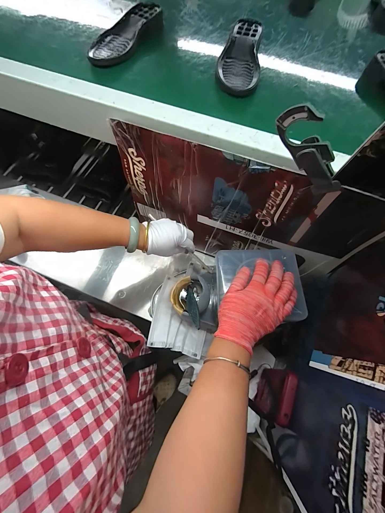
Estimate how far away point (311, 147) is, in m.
0.240
